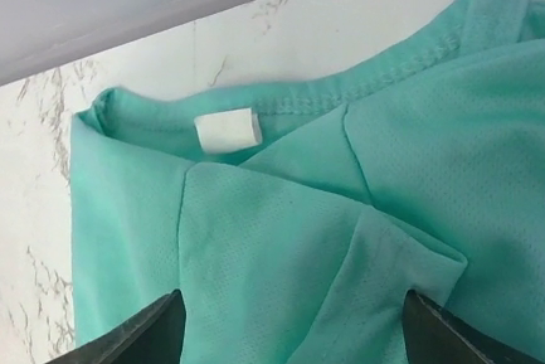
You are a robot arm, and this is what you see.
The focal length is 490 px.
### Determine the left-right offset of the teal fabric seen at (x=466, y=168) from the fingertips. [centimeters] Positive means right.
4.7

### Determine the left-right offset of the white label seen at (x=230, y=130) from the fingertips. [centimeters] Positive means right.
-2.3

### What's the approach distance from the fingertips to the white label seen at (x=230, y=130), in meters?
0.068

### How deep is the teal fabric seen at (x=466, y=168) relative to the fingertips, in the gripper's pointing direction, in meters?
0.019

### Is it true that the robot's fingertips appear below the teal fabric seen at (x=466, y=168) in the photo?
yes

